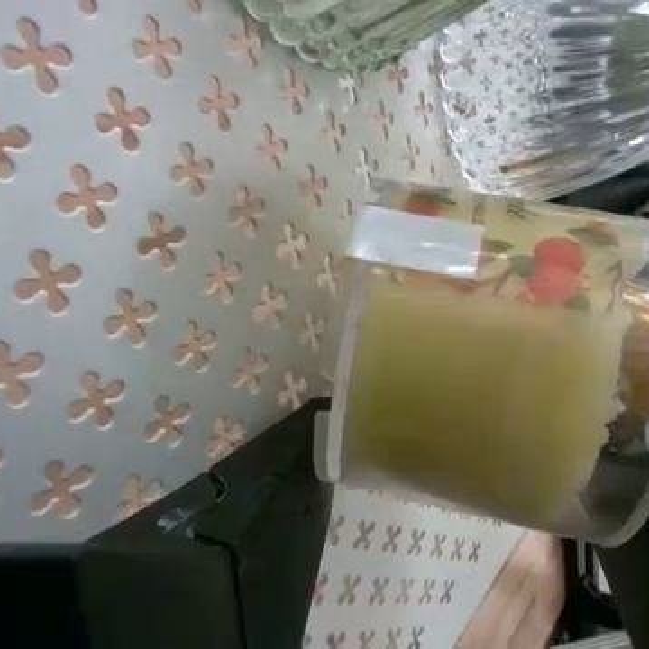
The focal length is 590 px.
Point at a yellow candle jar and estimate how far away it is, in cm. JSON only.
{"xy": [518, 363], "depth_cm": 6.1}
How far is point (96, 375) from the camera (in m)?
0.07
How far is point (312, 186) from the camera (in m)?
0.10
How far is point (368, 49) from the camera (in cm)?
10.1
